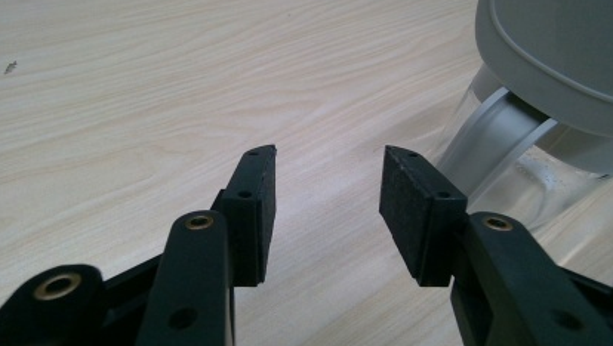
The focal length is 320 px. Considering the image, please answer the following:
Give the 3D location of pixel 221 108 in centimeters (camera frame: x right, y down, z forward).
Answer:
(-6.1, -4.6, 23.0)

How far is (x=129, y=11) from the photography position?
301 millimetres

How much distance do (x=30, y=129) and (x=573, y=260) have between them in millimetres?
338

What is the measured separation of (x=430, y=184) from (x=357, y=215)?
10.4 centimetres

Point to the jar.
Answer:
(513, 166)

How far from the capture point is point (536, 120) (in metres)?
0.12

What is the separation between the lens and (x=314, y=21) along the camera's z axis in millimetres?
317

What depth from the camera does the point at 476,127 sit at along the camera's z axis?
4.91 inches

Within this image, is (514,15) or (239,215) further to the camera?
(514,15)

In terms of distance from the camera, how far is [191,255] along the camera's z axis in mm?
65

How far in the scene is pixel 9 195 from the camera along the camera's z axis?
175 millimetres

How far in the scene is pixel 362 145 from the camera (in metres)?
0.22

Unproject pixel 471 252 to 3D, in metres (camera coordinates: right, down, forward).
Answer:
(0.037, 0.018, 0.071)

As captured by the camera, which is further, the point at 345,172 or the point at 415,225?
the point at 345,172

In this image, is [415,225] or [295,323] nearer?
[415,225]

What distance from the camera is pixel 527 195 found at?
150 millimetres

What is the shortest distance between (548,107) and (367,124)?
130mm

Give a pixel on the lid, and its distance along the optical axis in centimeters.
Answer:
(557, 55), 10.0 centimeters

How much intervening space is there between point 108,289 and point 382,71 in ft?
0.85
